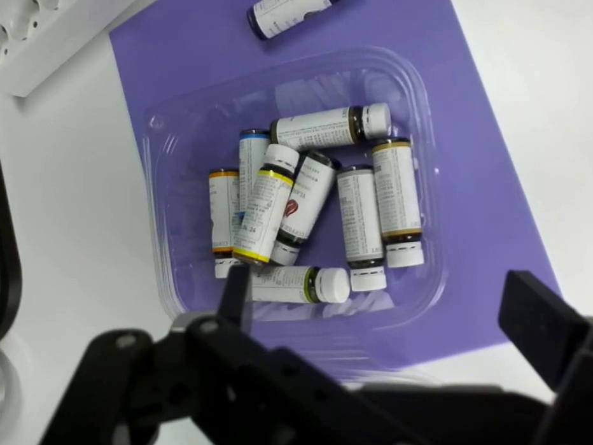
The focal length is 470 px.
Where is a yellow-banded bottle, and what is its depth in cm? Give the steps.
Position in the image: (265, 219)
Endpoints: (251, 197), (285, 208)
Apparent size = sqrt((285 - 251)**2 + (208 - 197)**2) = 36 px
Real size ~ 2.3 cm
Distance = focal length * real size / apparent size = 470 * 2.3 / 36 = 30.0 cm
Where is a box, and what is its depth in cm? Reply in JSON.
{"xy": [195, 133], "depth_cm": 36.8}
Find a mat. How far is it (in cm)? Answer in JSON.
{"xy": [484, 209], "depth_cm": 28.4}
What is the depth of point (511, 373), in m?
0.279
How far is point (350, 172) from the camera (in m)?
0.291
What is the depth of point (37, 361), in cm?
44.0
